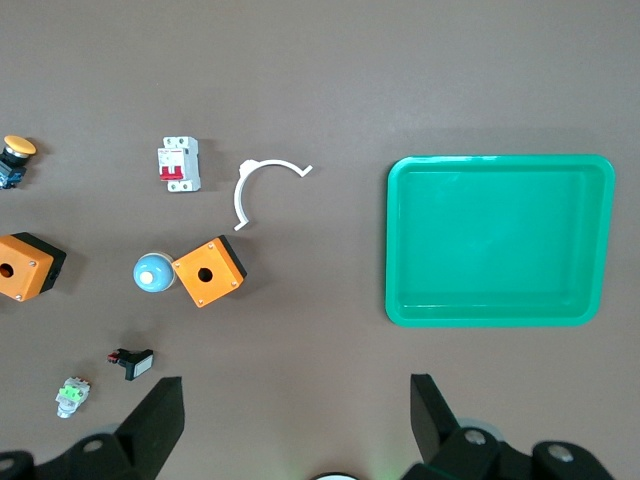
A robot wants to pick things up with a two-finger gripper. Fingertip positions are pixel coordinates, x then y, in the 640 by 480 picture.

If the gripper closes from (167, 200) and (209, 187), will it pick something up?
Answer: No

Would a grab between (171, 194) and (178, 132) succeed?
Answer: Yes

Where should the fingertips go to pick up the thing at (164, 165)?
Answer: [[156, 163], [202, 165]]

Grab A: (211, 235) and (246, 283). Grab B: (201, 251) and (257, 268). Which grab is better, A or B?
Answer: A

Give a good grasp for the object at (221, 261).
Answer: [[203, 240], [245, 282]]

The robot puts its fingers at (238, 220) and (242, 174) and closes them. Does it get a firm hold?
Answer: No

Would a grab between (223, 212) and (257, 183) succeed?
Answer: Yes

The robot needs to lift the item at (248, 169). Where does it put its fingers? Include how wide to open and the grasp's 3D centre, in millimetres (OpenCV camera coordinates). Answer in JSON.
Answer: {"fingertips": [[239, 158], [257, 179]], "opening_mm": 41, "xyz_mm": [-112, -111, 590]}

